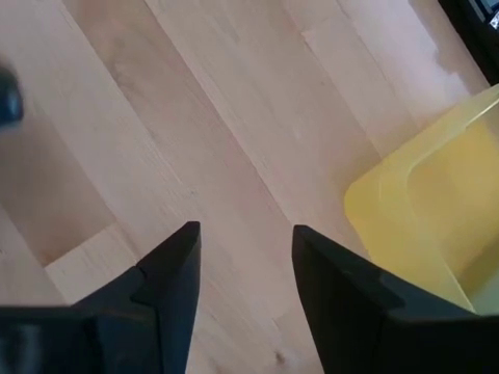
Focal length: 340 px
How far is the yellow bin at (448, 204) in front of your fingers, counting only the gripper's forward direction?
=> About 14.7 cm.
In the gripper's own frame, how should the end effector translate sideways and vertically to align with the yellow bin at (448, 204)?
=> 17.5 cm to the right and 5.2 cm down.
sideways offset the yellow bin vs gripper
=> 17.5 cm to the right.
